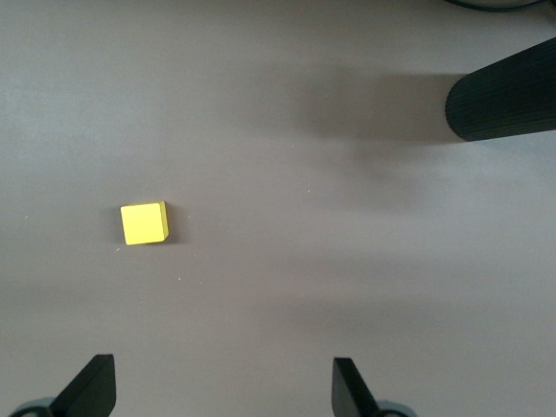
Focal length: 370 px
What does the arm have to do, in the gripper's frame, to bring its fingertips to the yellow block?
left by 12.0 centimeters, up by 3.2 centimeters, forward by 31.4 centimeters
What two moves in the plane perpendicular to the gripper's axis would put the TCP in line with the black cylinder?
right by 28.9 centimeters, up by 17.5 centimeters
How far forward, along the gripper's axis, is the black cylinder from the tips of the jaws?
25.8 centimeters
